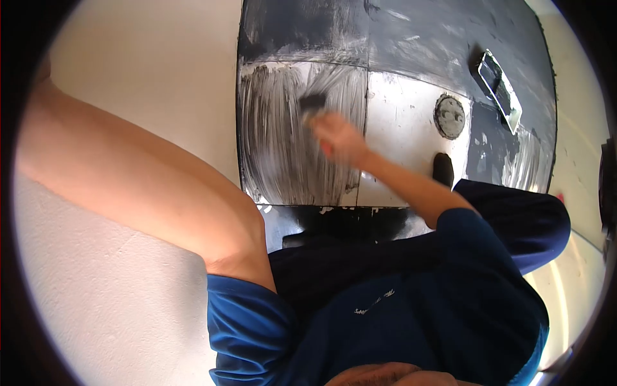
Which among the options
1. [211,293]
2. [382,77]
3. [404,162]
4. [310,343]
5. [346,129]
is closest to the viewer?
[211,293]

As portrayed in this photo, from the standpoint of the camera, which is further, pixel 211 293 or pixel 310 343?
pixel 310 343

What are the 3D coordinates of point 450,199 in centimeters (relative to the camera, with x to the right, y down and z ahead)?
(22.7, 1.6, 27.4)

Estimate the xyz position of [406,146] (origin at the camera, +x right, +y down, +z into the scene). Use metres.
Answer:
(0.264, -0.125, 0.522)

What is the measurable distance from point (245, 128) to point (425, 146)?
52.3cm

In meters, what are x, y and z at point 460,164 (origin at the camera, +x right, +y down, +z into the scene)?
(0.512, -0.087, 0.555)

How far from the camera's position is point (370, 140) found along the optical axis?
0.512m

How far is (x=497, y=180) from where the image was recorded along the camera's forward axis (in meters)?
0.578

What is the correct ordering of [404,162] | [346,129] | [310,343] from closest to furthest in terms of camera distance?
[310,343] → [346,129] → [404,162]

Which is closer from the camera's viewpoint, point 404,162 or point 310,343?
point 310,343

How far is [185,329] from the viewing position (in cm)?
16.9

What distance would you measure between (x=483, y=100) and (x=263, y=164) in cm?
81.2

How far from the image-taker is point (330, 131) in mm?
359

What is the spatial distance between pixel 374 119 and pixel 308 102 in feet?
0.593

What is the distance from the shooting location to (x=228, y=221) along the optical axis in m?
0.149

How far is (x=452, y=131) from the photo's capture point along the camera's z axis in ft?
1.644

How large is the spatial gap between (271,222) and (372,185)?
32.4 cm

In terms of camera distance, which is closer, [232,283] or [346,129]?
[232,283]

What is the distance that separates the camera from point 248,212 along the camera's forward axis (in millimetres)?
174

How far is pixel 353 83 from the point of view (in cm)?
45.8

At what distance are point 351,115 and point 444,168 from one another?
35.4 centimetres

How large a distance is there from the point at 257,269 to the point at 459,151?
2.267 feet

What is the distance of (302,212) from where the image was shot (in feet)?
1.875
